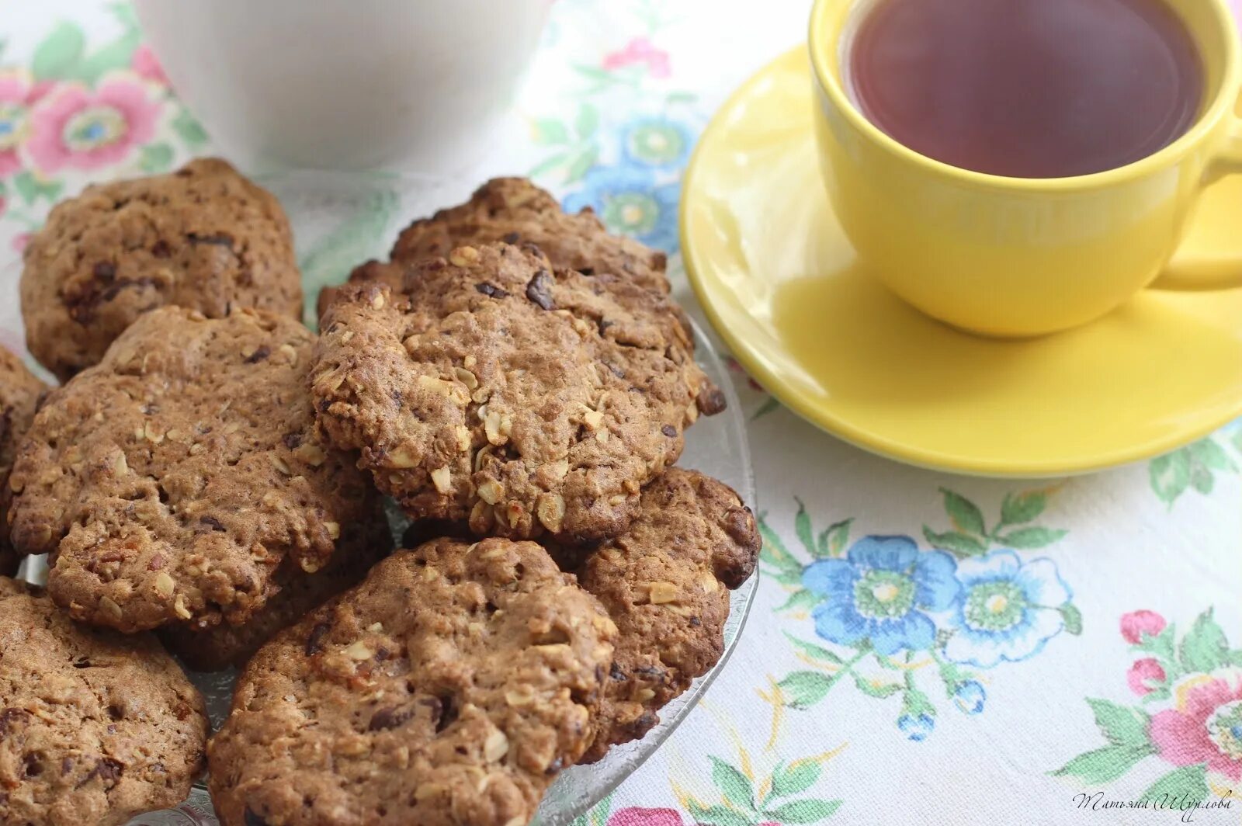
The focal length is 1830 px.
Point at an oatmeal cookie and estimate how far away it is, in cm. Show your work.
Location: (506, 394)
Endpoints: (316, 364), (692, 420)
Size in the image = √((692 − 316)² + (420 − 364)²) = 380 px
Real size ≈ 7.6 cm
Depth = focal length × real size ÷ size in the image = 1830 × 7.6 ÷ 380 = 36.6 cm
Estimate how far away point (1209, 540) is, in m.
0.41
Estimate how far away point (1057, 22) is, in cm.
40.2
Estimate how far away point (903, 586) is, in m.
0.41
